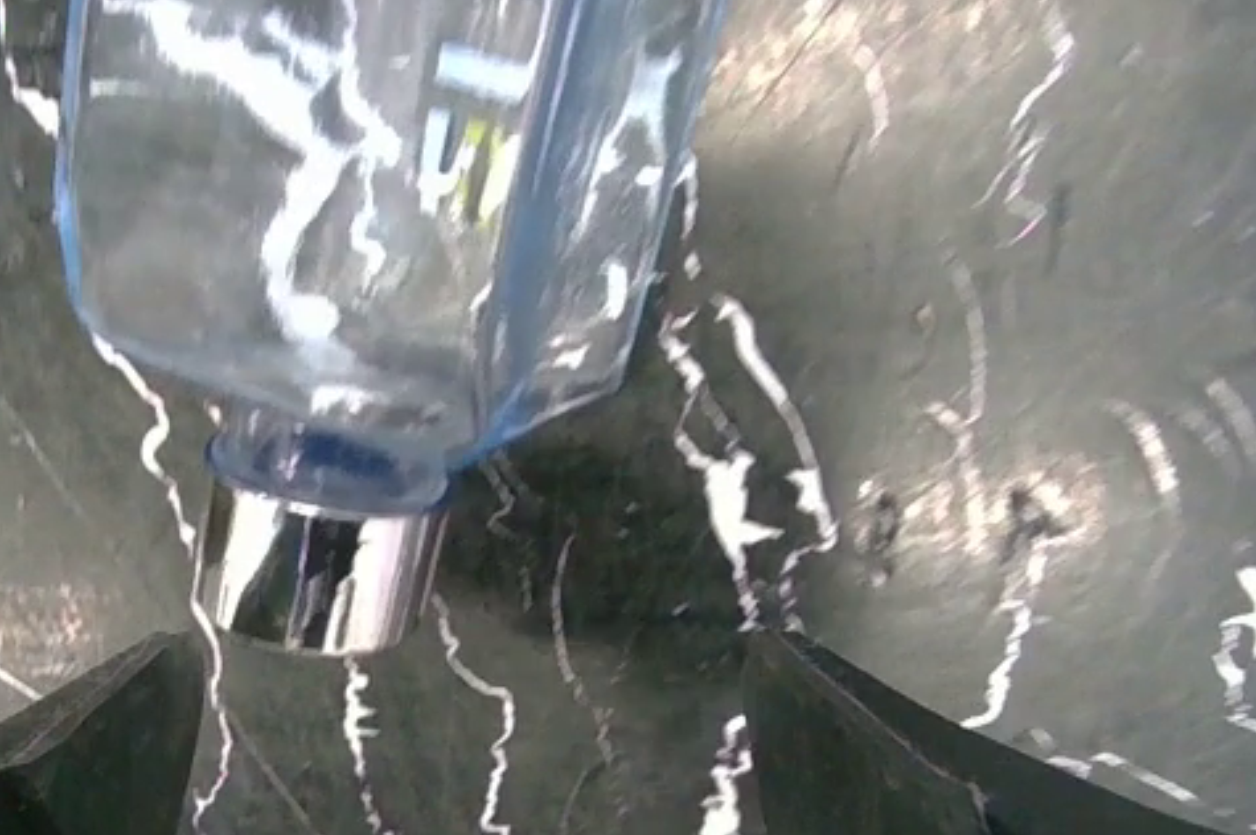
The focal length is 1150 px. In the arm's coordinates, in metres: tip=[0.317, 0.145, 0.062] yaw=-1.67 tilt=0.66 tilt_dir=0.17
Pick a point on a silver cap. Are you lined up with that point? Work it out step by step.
Silver cap: at (315, 574)
Where the gripper would land, going straight down: (527, 554)
Error right in the picture ≈ -0.020 m
Error up in the picture ≈ 0.011 m
Picture right, in the arm's axes = (cos(yaw), sin(yaw)) = (cos(-1.67), sin(-1.67)) = (-0.099, -0.995)
Picture up, in the arm's axes = (-sin(yaw), cos(yaw)) = (0.995, -0.099)
Move = error right × picture right + error up × picture up = -0.020 × (-0.099, -0.995) + 0.011 × (0.995, -0.099) = (0.013, 0.019) m
New position = tip + move = (0.317, 0.145) + (0.013, 0.019) = (0.330, 0.164) m
Distance to move = √(0.013² + 0.019²) = 0.023 m
Lined up (within 0.02 m)? 0.023 ≥ 0.02, so no
